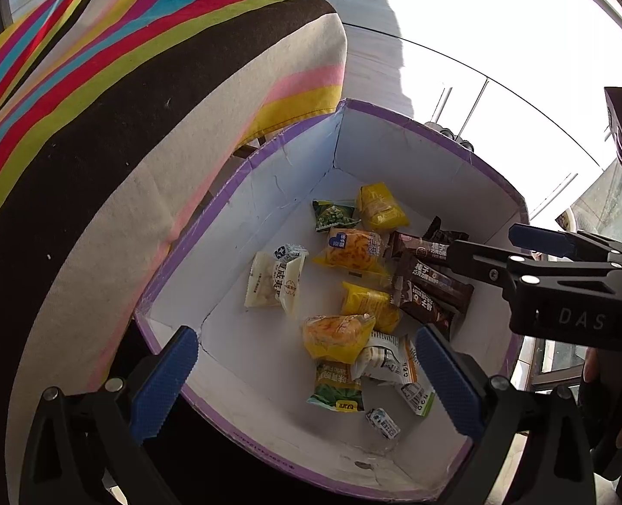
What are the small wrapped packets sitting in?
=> A white box with purple edges
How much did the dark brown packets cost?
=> The photo doesn't show a price, so I can't tell what they cost.
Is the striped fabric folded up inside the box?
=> No, it's outside the box
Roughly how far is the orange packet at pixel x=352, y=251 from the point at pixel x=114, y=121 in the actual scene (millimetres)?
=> 231
